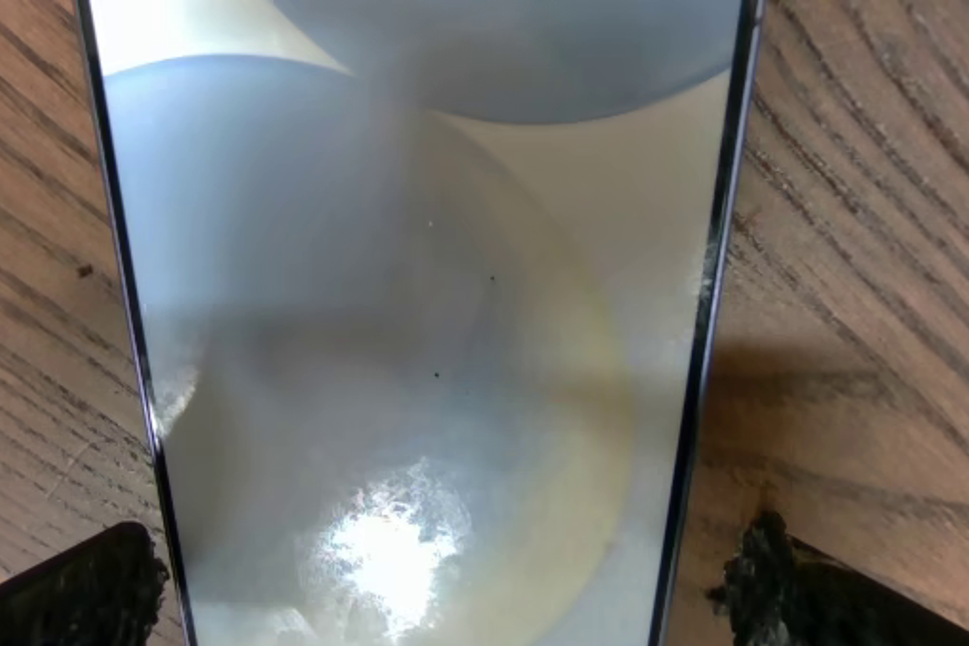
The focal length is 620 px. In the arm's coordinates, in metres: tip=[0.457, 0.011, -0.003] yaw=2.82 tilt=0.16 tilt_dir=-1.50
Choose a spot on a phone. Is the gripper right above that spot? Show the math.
Phone: at (420, 177)
Going straight down, the gripper lands at: (451, 561)
Error right in the image ≈ -0.004 m
Error up in the image ≈ 0.058 m
Image right, in the arm's axes = (cos(yaw), sin(yaw)) = (cos(2.82), sin(2.82)) = (-0.949, 0.316)
Image up, in the arm's axes = (-sin(yaw), cos(yaw)) = (-0.316, -0.949)
Move = error right × image right + error up × image up = -0.004 × (-0.949, 0.316) + 0.058 × (-0.316, -0.949) = (-0.015, -0.056) m
Target = tip + move = (0.457, 0.011) + (-0.015, -0.056) = (0.442, -0.045) m
Distance to move = √((-0.015)² + (-0.056)²) = 0.058 m
Lined up (within 0.02 m)? 0.058 ≥ 0.02, so no
